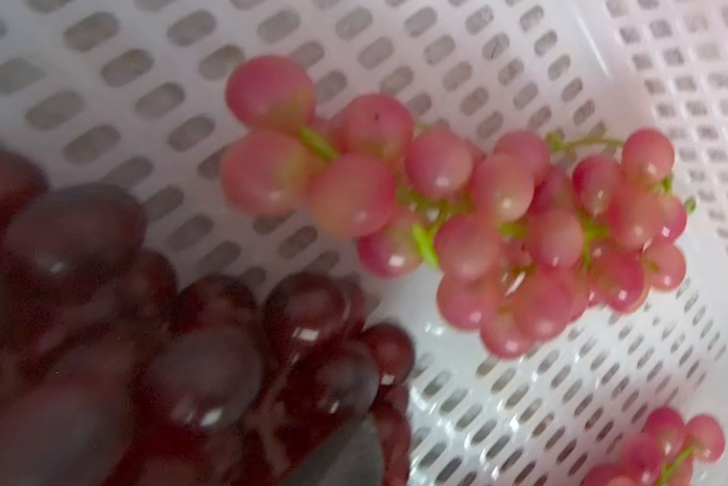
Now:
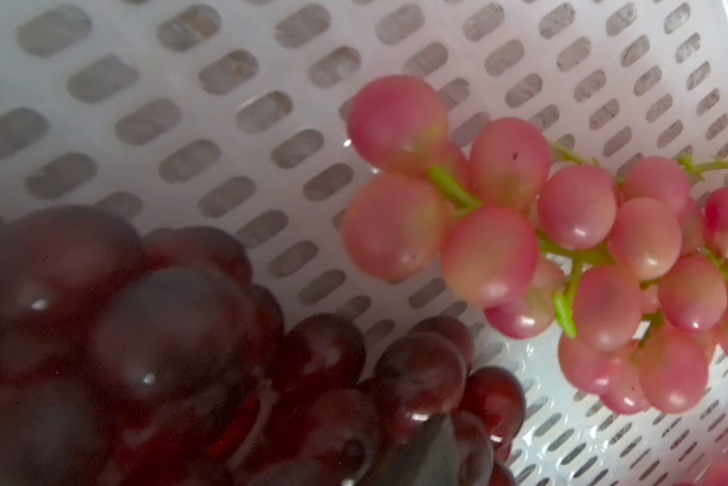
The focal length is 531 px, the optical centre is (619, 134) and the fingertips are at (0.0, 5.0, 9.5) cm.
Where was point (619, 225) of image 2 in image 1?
[477, 176]
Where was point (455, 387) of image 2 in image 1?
[337, 314]
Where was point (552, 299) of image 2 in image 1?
[413, 234]
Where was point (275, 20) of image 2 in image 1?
[167, 23]
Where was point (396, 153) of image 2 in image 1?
[264, 112]
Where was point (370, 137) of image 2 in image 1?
[243, 103]
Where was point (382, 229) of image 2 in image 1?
[252, 175]
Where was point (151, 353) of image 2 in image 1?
[56, 243]
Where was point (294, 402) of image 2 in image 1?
[186, 334]
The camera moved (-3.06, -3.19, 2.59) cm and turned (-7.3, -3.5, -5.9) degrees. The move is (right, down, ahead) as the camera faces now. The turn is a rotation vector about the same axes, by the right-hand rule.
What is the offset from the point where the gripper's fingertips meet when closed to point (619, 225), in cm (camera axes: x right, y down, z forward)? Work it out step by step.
Same point in image 1: (477, 176)
Lens distortion: small
With the camera's turn undone = (477, 176) rotated by (7.3, 3.5, 5.9) degrees = (511, 95)
Disparity in y = 95 - 225 = -130 px
Pixels from centre = 95 - 134 = -39 px
Depth = (focal length * move down - pixels from centre * move ahead) / disparity = (531 * (-3.19) - (-39) * 2.59) / (-130) = (-1693.89 - (-101.01)) / (-130) = -1592.88 / (-130) = 12.3 cm
Right of the camera ≈ 0.0 cm
Down from the camera ≈ 1.9 cm
Offset = (right, down, depth) - fingertips = (0.0, 1.9, 12.3) - (0.0, 5.0, 9.5) = (0.0, -3.1, 2.8) cm
Would the fingertips close on that exact spot? no
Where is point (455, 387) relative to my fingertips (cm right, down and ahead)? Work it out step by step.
Same point in image 1: (337, 314)
Lens distortion: small
With the camera's turn undone = (337, 314) rotated by (7.3, 3.5, 5.9) degrees = (373, 211)
Disparity in y = 211 - 387 = -176 px
Pixels from centre = 211 - 134 = 77 px
Depth = (focal length * move down - pixels from centre * move ahead) / disparity = (531 * (-3.19) - 77 * 2.59) / (-176) = (-1693.89 - 199.43) / (-176) = -1893.32 / (-176) = 10.8 cm
Right of the camera ≈ -3.3 cm
Down from the camera ≈ 4.8 cm
Offset = (right, down, depth) - fingertips = (-3.3, 4.8, 10.8) - (0.0, 5.0, 9.5) = (-3.3, -0.2, 1.3) cm
Would the fingertips close on that exact spot? maybe
